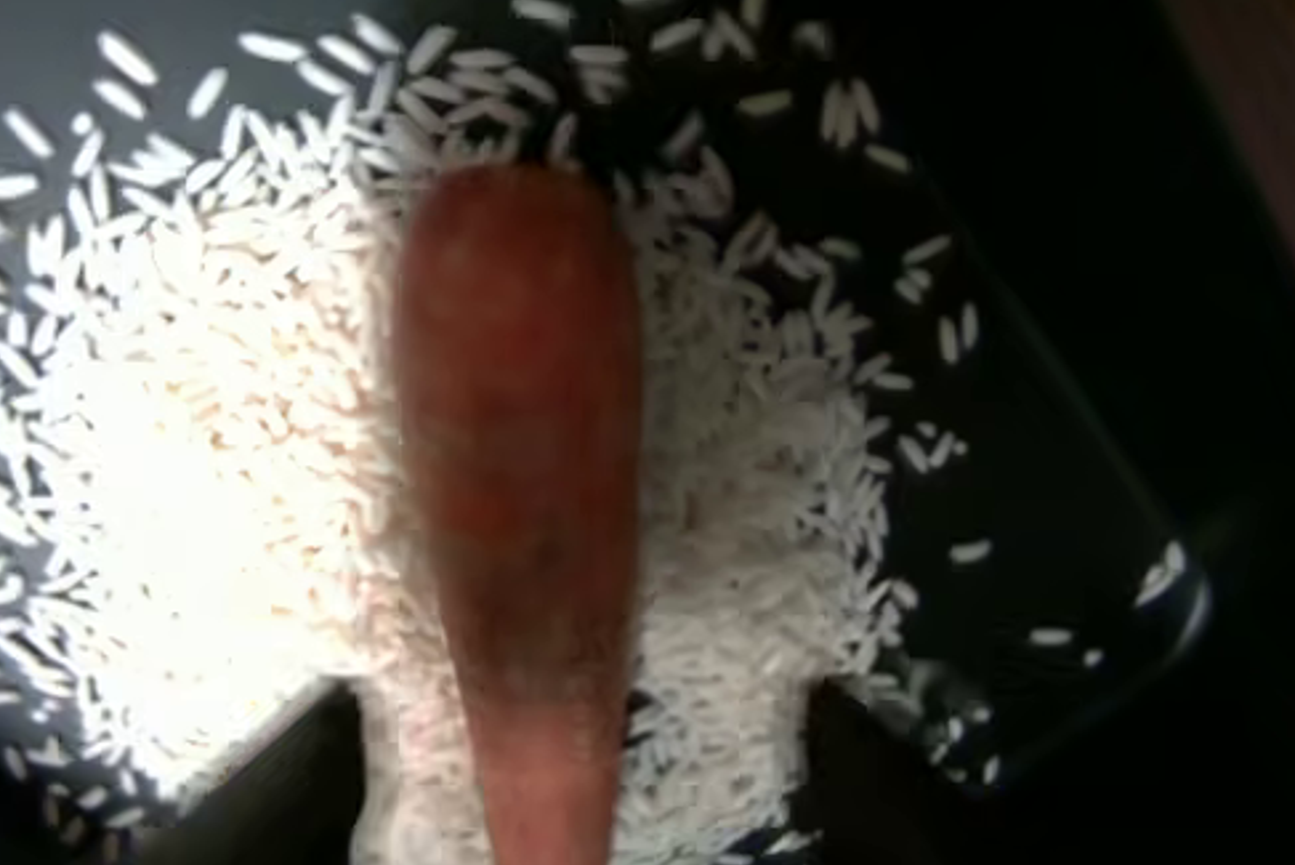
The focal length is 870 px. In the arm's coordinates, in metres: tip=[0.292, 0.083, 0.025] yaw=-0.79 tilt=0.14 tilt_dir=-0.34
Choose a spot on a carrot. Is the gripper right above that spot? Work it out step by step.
Carrot: pixel (519, 310)
Where the gripper would land: (557, 668)
Offset right in the picture ≈ -0.004 m
Offset up in the picture ≈ 0.046 m
Picture right, in the arm's axes = (cos(yaw), sin(yaw)) = (cos(-0.79), sin(-0.79)) = (0.704, -0.710)
Picture up, in the arm's axes = (-sin(yaw), cos(yaw)) = (0.710, 0.704)
Move = offset right · picture right + offset up · picture up = -0.004 · (0.704, -0.710) + 0.046 · (0.710, 0.704) = (0.030, 0.035) m
Target = tip + move = (0.292, 0.083) + (0.030, 0.035) = (0.322, 0.118) m
Distance to move = √(0.030² + 0.035²) = 0.046 m
Lined up (within 0.02 m)? 0.046 ≥ 0.02, so no
